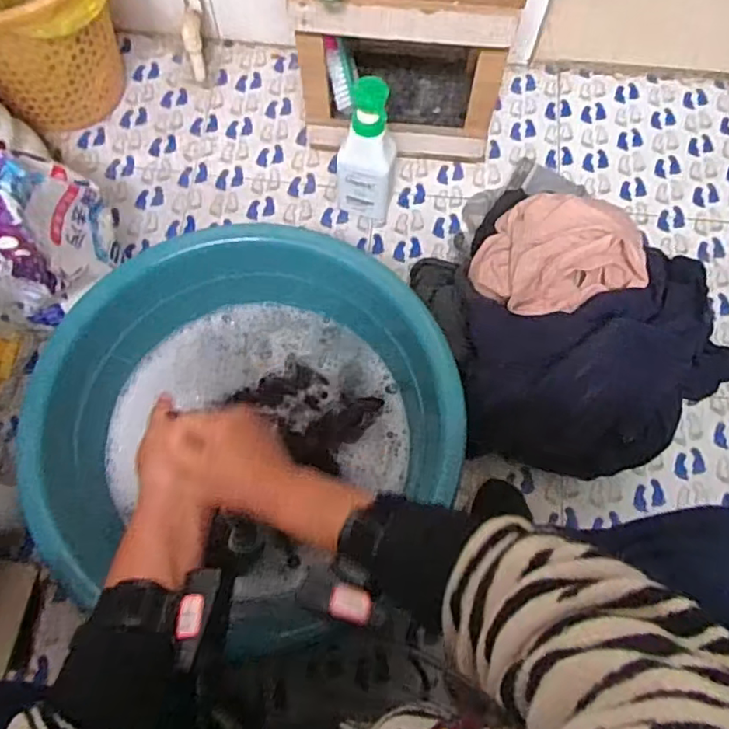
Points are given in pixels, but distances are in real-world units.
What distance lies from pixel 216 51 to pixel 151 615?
0.972 meters

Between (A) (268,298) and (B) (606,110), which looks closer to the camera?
(A) (268,298)

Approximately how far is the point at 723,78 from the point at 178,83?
954 mm

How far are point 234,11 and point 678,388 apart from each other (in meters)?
0.927

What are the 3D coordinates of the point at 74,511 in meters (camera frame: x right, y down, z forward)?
(-0.332, 0.168, 0.697)

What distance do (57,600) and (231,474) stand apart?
460 mm

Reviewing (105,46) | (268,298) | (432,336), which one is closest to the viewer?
(432,336)

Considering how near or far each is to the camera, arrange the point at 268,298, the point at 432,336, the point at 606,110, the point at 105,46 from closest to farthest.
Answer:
the point at 432,336 → the point at 268,298 → the point at 105,46 → the point at 606,110

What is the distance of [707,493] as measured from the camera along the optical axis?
838 mm

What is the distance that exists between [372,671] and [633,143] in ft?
3.000

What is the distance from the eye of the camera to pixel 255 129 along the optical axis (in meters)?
1.029

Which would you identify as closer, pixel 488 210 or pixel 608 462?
pixel 608 462

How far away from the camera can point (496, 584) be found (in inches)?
14.84

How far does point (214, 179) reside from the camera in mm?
996

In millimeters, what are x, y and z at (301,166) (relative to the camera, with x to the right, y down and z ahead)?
(-105, -327, 1009)

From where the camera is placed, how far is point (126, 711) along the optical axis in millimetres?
388

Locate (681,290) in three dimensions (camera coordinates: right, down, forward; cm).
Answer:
(42.9, -10.0, 82.3)

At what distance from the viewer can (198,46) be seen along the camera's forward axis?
99.7 centimetres

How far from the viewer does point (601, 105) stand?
3.450ft

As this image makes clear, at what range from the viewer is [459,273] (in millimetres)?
871

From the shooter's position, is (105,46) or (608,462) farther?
(105,46)

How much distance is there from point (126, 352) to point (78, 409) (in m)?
0.095

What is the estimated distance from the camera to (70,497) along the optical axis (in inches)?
27.42
